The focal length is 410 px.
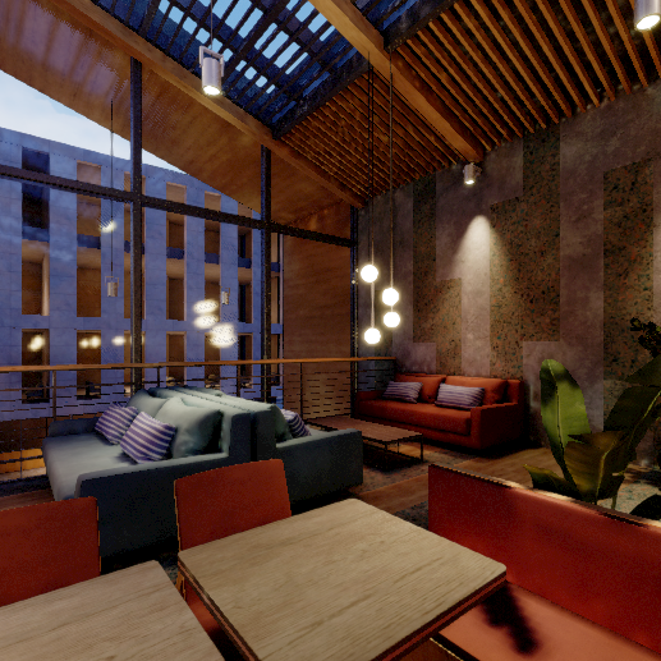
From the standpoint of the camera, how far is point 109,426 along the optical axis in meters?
3.83

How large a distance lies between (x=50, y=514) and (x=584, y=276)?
544cm

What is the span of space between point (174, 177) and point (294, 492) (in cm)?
2352

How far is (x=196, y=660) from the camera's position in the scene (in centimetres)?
75

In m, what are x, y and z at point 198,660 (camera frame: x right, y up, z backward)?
(-0.24, -0.61, -0.75)

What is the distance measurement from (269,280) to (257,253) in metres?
19.5

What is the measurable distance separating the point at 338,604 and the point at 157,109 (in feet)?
27.8

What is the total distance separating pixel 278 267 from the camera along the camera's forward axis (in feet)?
89.0

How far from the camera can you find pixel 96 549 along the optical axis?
1.33m

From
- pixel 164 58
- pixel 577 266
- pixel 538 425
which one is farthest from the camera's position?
pixel 164 58

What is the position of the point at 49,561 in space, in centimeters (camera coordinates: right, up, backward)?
(-84, -70, -127)

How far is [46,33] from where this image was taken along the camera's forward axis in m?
6.47

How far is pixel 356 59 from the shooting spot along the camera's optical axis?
17.3 ft

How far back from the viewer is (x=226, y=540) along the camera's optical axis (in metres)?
1.22

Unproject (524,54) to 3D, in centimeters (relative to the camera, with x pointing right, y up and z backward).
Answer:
(223, 315, -464)

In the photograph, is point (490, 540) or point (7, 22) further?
point (7, 22)

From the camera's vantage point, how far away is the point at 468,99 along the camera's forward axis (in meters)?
5.44

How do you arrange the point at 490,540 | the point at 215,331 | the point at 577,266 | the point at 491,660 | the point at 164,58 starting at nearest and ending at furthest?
the point at 491,660
the point at 490,540
the point at 577,266
the point at 164,58
the point at 215,331

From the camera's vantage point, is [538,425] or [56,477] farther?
[538,425]

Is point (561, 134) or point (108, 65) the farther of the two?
point (108, 65)

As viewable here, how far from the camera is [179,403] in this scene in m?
3.46

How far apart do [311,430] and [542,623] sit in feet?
10.3

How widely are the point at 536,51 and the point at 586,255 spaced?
2370 mm
